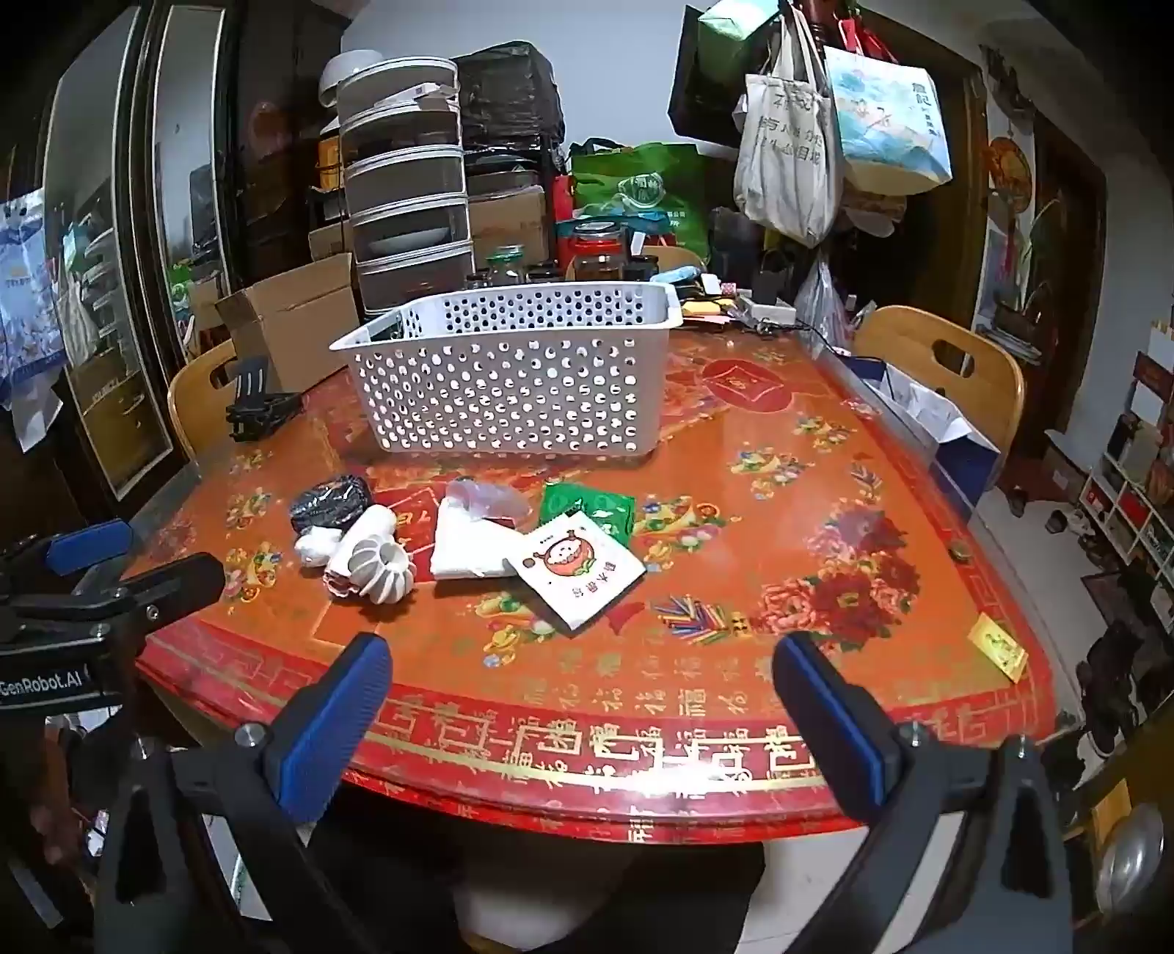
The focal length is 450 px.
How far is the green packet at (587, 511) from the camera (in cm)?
32.8
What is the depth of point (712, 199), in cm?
111.3
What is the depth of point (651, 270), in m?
0.804
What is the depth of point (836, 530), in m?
0.306
